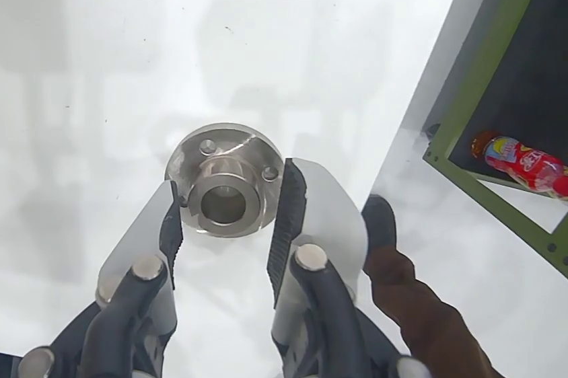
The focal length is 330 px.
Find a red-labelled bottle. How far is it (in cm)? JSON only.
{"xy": [528, 161], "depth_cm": 53.1}
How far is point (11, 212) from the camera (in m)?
0.168
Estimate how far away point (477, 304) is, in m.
0.999
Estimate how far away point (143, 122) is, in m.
0.144
